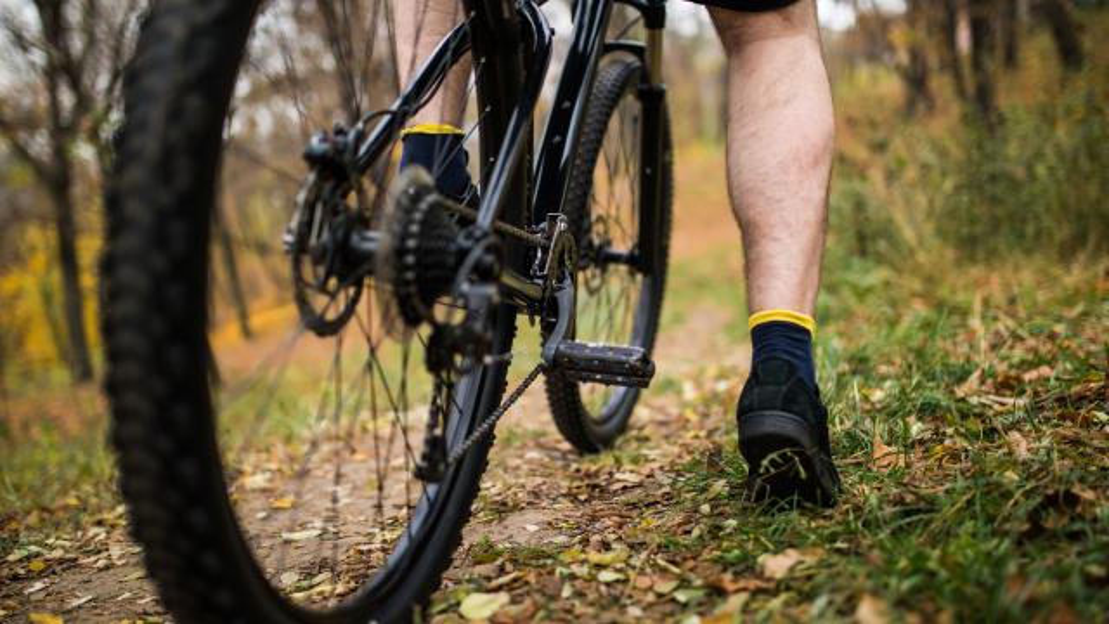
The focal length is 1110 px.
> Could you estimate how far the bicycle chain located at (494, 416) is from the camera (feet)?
Approx. 4.4ft
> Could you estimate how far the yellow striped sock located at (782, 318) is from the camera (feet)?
Approx. 4.7ft
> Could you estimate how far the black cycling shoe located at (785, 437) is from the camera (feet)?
Approx. 4.4ft
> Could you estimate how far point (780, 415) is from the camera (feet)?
Approx. 4.5ft
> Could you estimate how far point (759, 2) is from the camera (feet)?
Approx. 4.8ft
